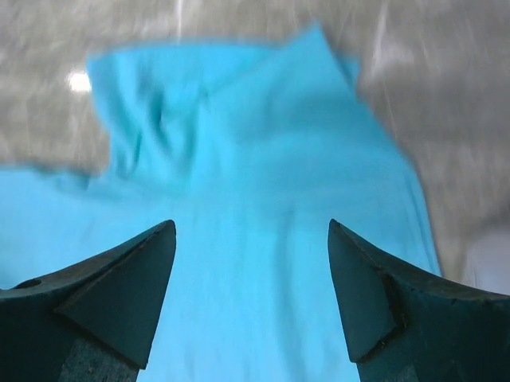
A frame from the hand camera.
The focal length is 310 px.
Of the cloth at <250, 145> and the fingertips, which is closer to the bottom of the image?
the fingertips
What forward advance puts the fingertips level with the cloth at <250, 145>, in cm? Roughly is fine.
8 cm
